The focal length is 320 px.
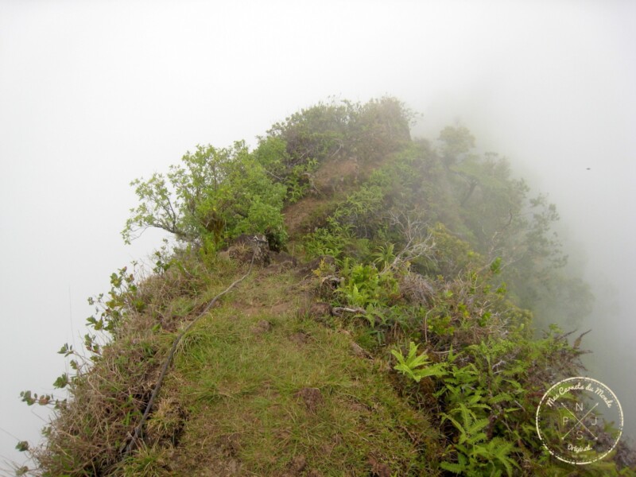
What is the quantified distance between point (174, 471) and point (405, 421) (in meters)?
2.30

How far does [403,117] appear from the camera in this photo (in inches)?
597

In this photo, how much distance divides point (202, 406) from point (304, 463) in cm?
122

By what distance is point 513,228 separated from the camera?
651 inches

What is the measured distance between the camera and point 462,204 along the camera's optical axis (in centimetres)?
1591

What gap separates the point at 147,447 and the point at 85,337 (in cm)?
177

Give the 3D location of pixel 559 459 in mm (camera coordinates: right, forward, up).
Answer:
(2452, 3287, -2242)

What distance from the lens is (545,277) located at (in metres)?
17.7

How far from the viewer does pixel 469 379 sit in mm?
3844

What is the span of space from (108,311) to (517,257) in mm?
17662

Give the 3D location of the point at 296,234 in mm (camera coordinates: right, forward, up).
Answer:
(-573, 8797, 97)

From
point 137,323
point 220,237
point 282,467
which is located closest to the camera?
point 282,467

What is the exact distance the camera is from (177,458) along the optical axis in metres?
3.07

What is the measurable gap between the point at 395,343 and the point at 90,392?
360cm

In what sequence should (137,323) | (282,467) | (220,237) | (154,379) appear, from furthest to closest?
(220,237)
(137,323)
(154,379)
(282,467)

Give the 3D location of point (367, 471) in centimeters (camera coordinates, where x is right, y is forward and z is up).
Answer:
(46, 302, -218)

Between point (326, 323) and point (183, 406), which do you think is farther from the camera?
point (326, 323)

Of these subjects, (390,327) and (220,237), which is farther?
(220,237)

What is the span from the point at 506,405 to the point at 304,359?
238 cm

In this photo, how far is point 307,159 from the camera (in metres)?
11.1

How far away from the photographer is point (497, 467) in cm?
321

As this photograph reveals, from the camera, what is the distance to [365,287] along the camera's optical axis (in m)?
5.03

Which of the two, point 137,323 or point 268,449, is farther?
point 137,323
